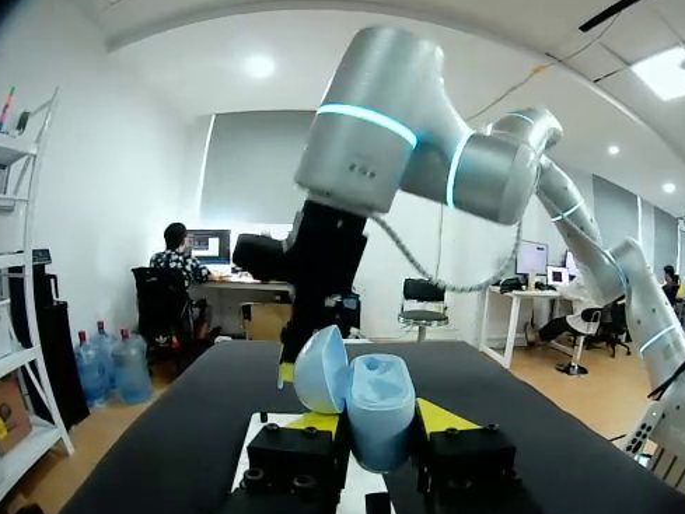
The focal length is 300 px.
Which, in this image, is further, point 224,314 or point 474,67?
point 224,314

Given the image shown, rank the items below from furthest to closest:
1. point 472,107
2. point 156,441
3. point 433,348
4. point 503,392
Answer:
point 472,107 → point 433,348 → point 503,392 → point 156,441

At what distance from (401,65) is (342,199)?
12.8cm

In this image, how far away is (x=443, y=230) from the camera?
298.3cm

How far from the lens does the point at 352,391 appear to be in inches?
4.04

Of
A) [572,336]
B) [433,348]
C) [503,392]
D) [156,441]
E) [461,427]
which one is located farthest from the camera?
[572,336]

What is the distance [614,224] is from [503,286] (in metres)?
2.681

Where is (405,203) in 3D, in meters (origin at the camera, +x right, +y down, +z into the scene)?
(0.646, -0.564, 3.007)

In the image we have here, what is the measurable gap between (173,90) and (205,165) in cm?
96.5

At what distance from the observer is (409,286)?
217.3 cm

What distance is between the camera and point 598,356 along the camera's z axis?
2.171 meters

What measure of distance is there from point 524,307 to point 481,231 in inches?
40.10

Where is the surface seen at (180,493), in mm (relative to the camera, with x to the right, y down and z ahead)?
(-179, 229, 194)

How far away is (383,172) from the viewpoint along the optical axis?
0.767ft

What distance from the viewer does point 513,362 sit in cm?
229.3

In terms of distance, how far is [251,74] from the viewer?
215.8 cm

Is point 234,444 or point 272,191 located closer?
point 234,444

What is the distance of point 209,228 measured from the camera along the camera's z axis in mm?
2694

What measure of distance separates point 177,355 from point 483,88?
3.220 meters

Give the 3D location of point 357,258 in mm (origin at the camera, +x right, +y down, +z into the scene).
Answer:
(14, 1, 270)

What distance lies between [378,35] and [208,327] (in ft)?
7.949

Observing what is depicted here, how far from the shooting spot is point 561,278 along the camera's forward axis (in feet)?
8.463

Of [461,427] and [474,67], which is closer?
[461,427]
